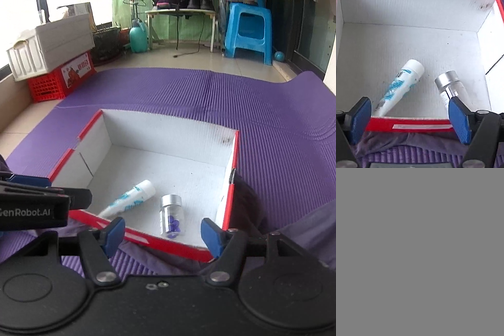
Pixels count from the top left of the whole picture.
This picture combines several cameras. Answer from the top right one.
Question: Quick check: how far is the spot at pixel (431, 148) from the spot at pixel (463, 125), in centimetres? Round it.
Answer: 23 centimetres

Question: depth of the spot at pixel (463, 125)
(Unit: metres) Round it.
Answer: 0.11 metres

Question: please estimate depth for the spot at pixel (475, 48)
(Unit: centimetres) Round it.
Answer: 42 centimetres

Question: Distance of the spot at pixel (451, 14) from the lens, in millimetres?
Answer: 387 millimetres

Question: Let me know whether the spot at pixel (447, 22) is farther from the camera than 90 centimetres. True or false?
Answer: false

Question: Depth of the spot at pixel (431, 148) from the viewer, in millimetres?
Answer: 325 millimetres

